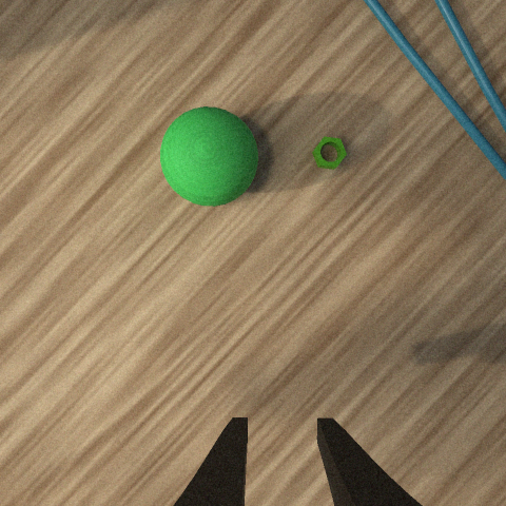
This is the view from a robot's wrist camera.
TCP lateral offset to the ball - left: 0.027 metres
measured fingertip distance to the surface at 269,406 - 0.043 metres
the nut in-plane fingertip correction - right: 0.027 metres, then up: 0.111 metres
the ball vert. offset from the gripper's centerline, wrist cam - up: 0.101 metres
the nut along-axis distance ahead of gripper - 0.036 metres
